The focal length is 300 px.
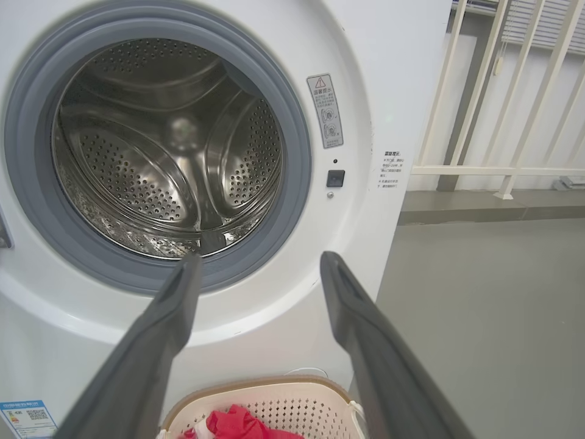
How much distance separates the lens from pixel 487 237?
1.438 m

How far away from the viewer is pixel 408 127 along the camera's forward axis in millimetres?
380

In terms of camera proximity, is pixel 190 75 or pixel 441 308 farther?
pixel 441 308

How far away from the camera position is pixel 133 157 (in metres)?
0.668

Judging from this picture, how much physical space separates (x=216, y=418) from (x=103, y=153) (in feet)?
1.974

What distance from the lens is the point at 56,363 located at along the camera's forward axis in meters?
0.379

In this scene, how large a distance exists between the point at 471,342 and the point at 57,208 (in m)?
0.978

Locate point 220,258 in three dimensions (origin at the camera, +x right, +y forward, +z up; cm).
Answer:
(-10.4, 42.5, -5.7)

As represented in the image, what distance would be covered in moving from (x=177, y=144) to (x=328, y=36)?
0.465 metres

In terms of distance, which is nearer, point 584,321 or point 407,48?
point 407,48

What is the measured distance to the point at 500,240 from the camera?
142.3cm

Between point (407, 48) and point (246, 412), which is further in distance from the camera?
point (246, 412)

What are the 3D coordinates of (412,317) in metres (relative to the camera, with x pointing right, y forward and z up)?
(0.352, 0.898, -0.291)

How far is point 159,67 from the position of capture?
59.8cm

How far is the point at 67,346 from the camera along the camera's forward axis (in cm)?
37.2

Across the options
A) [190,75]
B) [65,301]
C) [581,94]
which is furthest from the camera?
[581,94]

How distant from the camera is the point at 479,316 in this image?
92.6 cm

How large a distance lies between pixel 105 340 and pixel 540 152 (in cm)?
202.9

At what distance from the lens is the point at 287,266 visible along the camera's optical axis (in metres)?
0.442

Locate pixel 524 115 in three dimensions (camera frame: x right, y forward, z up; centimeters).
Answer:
(113.8, 155.5, 50.9)

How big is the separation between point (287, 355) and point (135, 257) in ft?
0.976

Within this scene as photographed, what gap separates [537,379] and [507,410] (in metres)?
0.153

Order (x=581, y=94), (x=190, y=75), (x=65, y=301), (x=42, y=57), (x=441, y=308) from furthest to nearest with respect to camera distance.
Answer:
(x=581, y=94)
(x=441, y=308)
(x=190, y=75)
(x=65, y=301)
(x=42, y=57)
